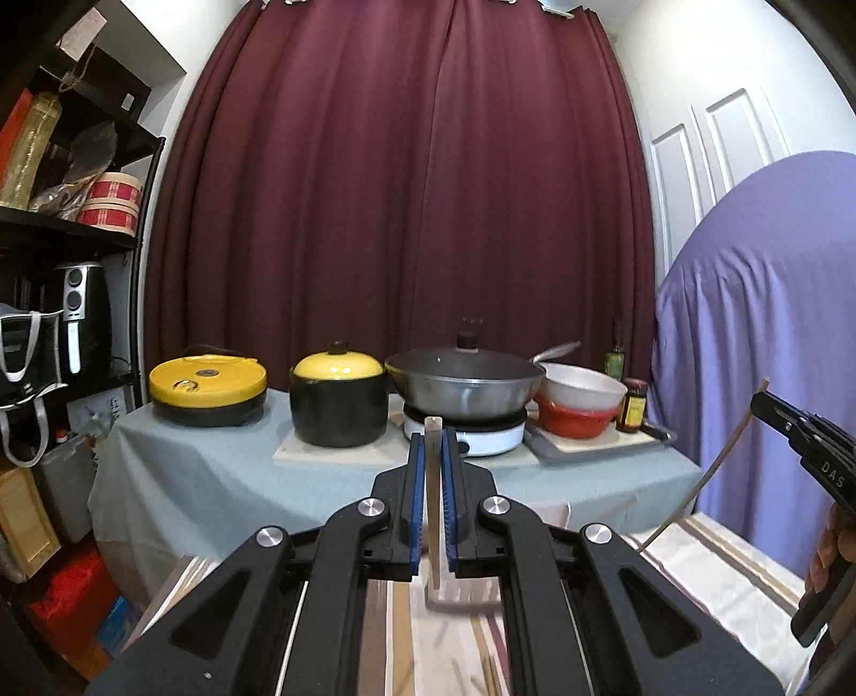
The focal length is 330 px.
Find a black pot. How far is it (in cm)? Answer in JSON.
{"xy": [340, 392], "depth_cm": 59.0}
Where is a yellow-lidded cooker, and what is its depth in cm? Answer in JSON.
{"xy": [209, 390], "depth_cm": 53.6}
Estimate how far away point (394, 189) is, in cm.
93.1
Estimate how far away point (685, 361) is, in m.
0.760
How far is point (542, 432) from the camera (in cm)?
70.2
